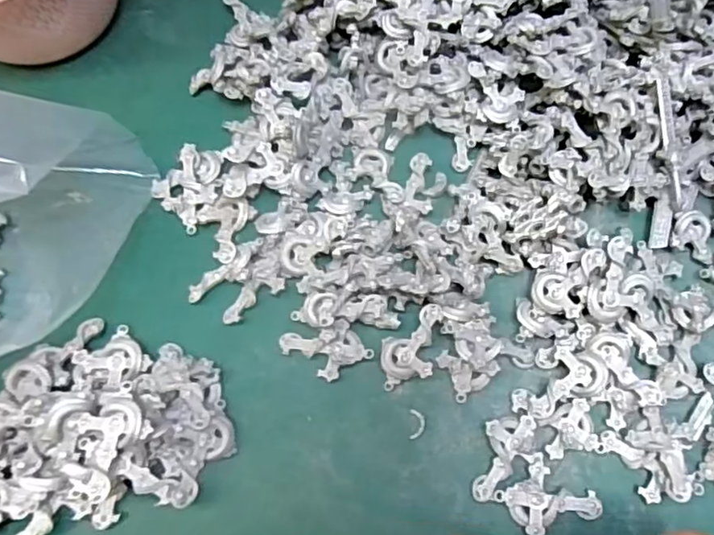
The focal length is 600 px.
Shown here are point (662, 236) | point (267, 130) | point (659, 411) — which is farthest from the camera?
point (267, 130)

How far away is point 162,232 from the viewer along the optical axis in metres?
0.383

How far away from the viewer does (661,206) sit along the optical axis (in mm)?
336

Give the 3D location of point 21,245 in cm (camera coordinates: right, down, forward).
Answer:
(-19.9, -1.4, 39.1)

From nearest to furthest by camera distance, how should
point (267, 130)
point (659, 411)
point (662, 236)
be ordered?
point (659, 411) < point (662, 236) < point (267, 130)

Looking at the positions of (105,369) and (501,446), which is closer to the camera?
(501,446)

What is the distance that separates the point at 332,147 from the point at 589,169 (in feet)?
0.518

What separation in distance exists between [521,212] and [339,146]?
0.124 m

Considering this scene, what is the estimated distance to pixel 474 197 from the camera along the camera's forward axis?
348 mm

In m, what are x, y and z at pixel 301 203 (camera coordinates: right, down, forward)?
(-0.032, -0.039, 0.368)

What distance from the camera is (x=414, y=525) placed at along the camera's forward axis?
0.996ft

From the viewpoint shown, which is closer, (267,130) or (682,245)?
(682,245)

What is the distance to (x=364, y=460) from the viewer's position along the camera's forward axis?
1.042 feet

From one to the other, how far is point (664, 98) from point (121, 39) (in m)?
0.369

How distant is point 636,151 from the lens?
0.326 meters

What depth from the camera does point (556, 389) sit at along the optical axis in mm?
304

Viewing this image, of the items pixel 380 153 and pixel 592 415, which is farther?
pixel 380 153

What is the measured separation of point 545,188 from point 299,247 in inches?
5.80

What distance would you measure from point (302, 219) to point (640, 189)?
199mm

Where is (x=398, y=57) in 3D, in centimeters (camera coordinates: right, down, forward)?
(2.8, -13.7, 38.9)

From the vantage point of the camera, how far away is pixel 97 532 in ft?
1.063

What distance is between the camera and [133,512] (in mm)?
326

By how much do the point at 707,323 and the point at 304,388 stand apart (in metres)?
0.223
